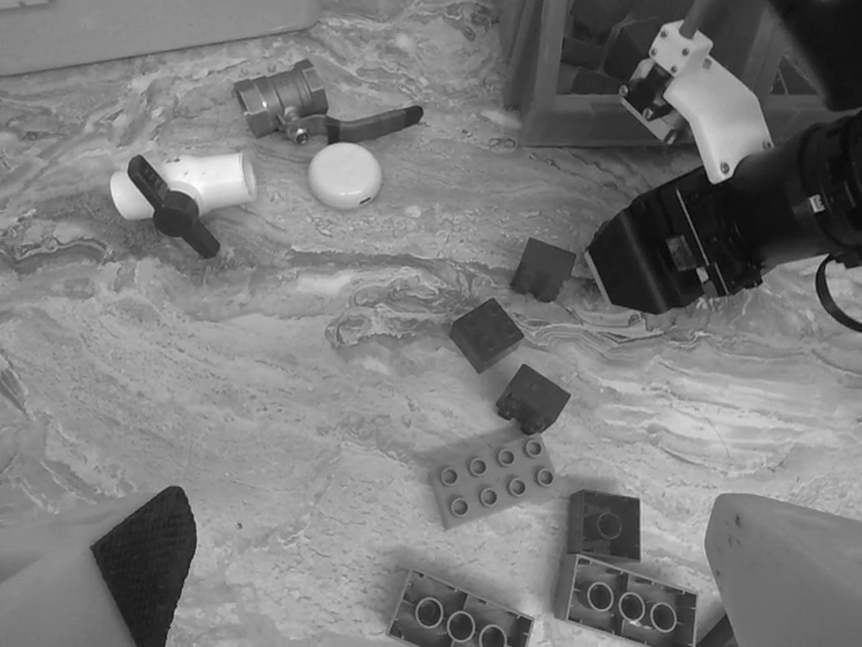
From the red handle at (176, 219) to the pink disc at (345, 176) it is 4 inches.
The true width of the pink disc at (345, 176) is 2 inches.
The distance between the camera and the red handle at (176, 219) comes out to 12 inches.
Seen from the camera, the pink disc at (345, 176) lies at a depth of 14 inches.
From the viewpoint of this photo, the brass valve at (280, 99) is 14 inches away.
